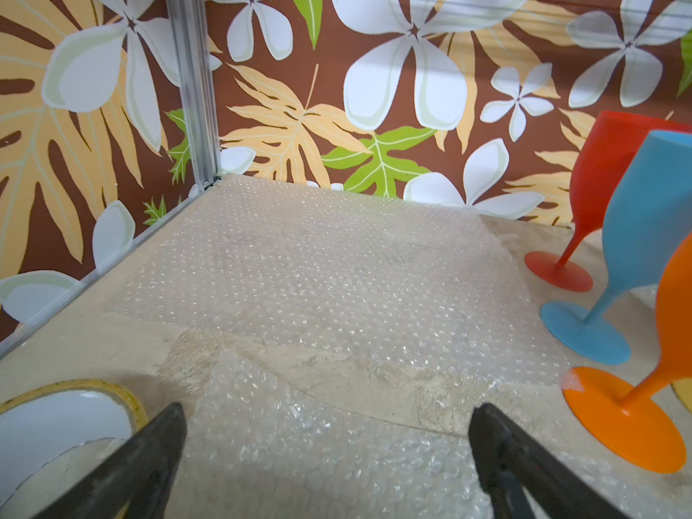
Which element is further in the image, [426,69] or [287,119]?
[287,119]

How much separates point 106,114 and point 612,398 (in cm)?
54.9

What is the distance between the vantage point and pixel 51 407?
136mm

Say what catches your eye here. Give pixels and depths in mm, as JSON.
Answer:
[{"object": "yellowish tape roll", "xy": [129, 396], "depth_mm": 140}]

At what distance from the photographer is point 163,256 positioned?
0.297 m

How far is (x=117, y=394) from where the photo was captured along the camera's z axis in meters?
0.140

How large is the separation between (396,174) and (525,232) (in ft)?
0.708

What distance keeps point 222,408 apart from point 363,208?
1.053 ft

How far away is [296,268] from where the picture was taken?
12.34 inches

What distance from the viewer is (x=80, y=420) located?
14.7cm

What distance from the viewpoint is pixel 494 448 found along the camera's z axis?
0.087 m

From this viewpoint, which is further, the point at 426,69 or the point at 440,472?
the point at 426,69

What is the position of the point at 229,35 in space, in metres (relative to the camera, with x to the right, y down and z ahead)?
(-0.175, -0.315, 0.423)

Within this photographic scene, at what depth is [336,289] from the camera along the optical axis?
29.6 cm

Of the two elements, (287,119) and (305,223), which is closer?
(305,223)

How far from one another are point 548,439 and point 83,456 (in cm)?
29.1

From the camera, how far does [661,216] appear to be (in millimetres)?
212

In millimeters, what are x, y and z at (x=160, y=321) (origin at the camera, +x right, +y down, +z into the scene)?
(-156, 48, 237)
